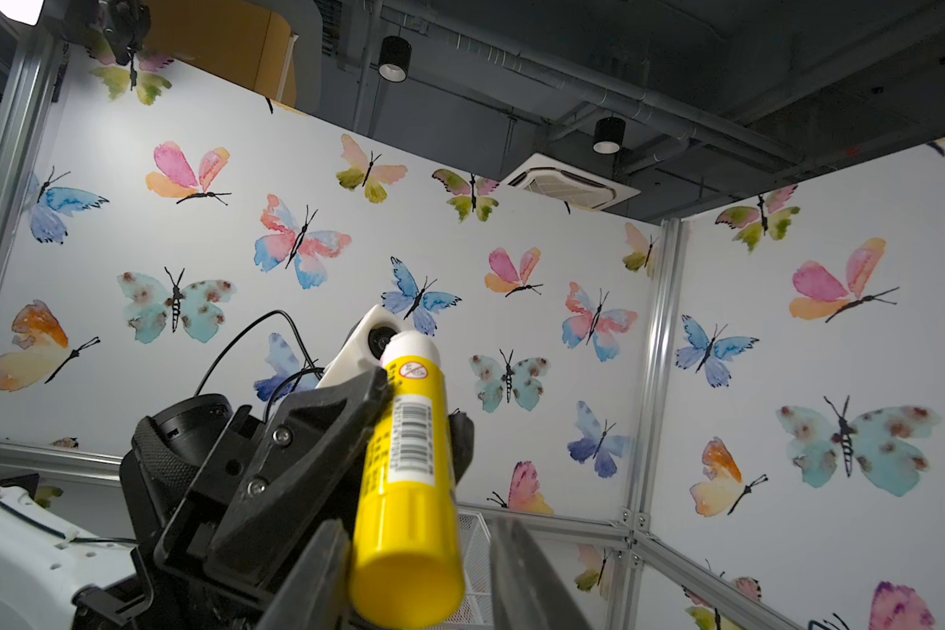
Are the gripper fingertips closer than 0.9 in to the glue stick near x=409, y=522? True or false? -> true
